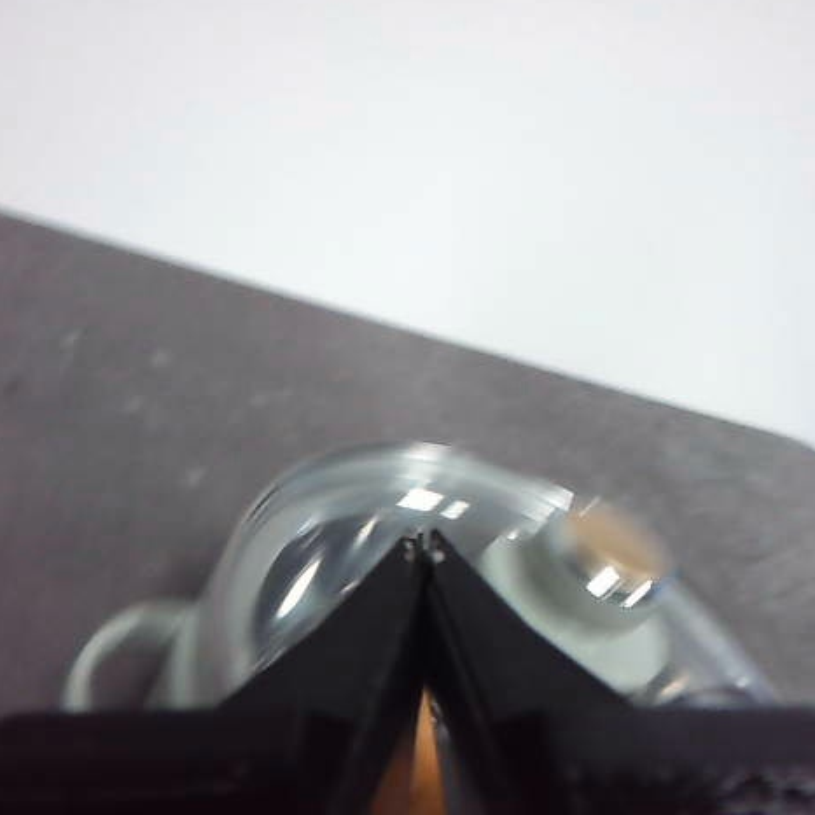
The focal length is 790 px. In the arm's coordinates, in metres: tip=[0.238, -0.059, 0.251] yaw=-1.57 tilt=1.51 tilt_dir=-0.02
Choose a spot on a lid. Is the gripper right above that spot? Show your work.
Lid: pixel (357, 536)
Where the gripper would land: below the image
Gap right in the image ≈ 0.021 m
Gap up in the image ≈ 0.181 m
Image right, in the arm's axes = (cos(yaw), sin(yaw)) = (cos(-1.57), sin(-1.57)) = (0.001, -1.000)
Image up, in the arm's axes = (-sin(yaw), cos(yaw)) = (1.000, 0.001)
Move = gap right × image right + gap up × image up = 0.021 × (0.001, -1.000) + 0.181 × (1.000, 0.001) = (0.181, -0.021) m
New position = tip + move = (0.238, -0.059) + (0.181, -0.021) = (0.419, -0.080) m
Distance to move = √(0.181² + (-0.021)²) = 0.182 m
Lined up (within 0.02 m)? 0.182 ≥ 0.02, so no
